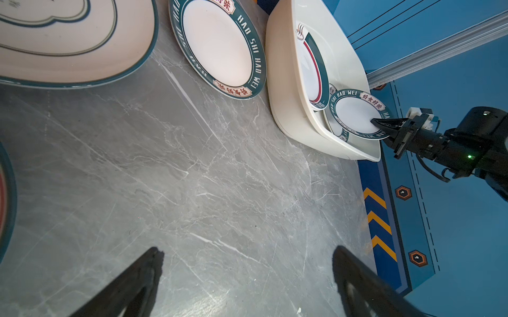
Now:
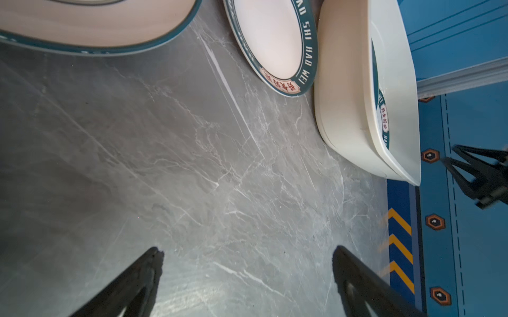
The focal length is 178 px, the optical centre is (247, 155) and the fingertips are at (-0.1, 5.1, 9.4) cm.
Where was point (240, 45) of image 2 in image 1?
[192, 66]
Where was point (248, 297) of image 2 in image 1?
[224, 261]
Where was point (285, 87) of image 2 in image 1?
[238, 92]
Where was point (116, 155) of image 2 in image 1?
[104, 155]
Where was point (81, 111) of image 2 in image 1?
[76, 126]
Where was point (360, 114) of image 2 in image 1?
[299, 105]
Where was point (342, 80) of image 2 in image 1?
[283, 81]
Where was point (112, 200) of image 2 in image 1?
[104, 187]
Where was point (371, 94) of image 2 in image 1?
[302, 87]
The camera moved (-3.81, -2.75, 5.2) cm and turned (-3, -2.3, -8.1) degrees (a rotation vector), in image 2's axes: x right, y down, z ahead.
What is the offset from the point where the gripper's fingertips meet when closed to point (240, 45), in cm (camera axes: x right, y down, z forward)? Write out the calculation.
Same point in image 1: (192, 66)
Lens distortion: small
Without the rotation = (192, 66) rotated by (3, 2.3, 8.1) degrees = (212, 48)
Parallax in x = 212 - 240 = -28 px
Pixels from centre = 212 - 247 = -35 px
Depth = (focal length × move right - pixels from centre × move ahead) / parallax = (178 × (-3.81) - (-35) × 5.2) / (-28) = (-678.18 - (-182)) / (-28) = -496.18 / (-28) = 17.7 cm
Right of the camera ≈ -0.8 cm
Down from the camera ≈ -10.2 cm
From the fingertips = (right, down, depth) - fingertips = (-0.8, -10.2, 17.7) - (-0.1, 5.1, 9.4) = (-0.7, -15.3, 8.3) cm
Between the fingers? no
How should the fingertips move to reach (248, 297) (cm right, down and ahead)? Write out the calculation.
Same point in image 1: (224, 261)
Lens distortion: small
Without the rotation = (224, 261) rotated by (3, 2.3, 8.1) degrees = (218, 245)
Parallax in y = 245 - 297 = -52 px
Pixels from centre = 245 - 155 = 90 px
Depth = (focal length × move down - pixels from centre × move ahead) / parallax = (178 × (-2.75) - 90 × 5.2) / (-52) = (-489.5 - 468) / (-52) = -957.5 / (-52) = 18.4 cm
Right of the camera ≈ 0.0 cm
Down from the camera ≈ 13.7 cm
From the fingertips = (right, down, depth) - fingertips = (0.0, 13.7, 18.4) - (-0.1, 5.1, 9.4) = (0.1, 8.6, 9.0) cm
Between the fingers? no
